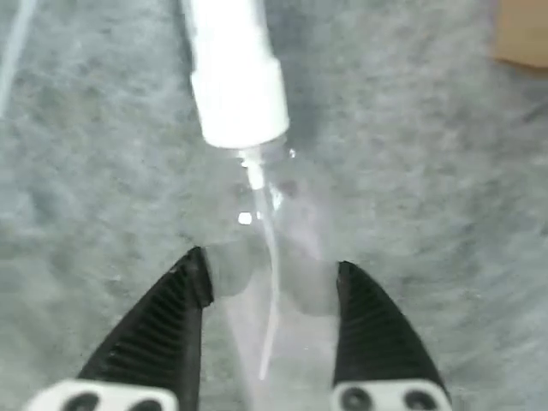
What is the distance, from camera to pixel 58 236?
0.146 metres

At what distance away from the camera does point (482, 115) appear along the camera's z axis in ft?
0.416

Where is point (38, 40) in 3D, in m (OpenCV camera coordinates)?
(-0.074, -0.050, 0.117)

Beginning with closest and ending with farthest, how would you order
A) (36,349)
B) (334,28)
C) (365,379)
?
(365,379), (334,28), (36,349)

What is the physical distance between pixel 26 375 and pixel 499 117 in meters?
0.223

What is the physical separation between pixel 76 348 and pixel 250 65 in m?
0.147

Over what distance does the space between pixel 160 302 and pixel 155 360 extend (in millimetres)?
20

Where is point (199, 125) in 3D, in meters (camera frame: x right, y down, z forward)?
(-0.028, -0.027, 0.128)

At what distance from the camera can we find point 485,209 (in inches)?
5.55

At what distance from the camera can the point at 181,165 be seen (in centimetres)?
13.4

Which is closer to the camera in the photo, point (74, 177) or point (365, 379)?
point (365, 379)

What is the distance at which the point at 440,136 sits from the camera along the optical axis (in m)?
0.130

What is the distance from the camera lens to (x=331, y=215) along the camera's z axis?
0.461 ft

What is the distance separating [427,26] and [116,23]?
3.67 inches

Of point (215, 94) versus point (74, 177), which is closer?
point (215, 94)

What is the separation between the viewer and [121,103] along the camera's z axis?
0.412ft

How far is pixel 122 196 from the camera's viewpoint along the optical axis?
13.9cm

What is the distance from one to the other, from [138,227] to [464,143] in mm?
120

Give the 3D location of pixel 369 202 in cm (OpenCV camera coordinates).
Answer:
(3.2, -0.1, 14.0)

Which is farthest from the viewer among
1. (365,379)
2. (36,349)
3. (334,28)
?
(36,349)

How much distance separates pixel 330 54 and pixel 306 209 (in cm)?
5.0

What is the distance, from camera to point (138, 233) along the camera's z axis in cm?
14.6

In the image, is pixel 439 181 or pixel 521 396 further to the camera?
pixel 521 396
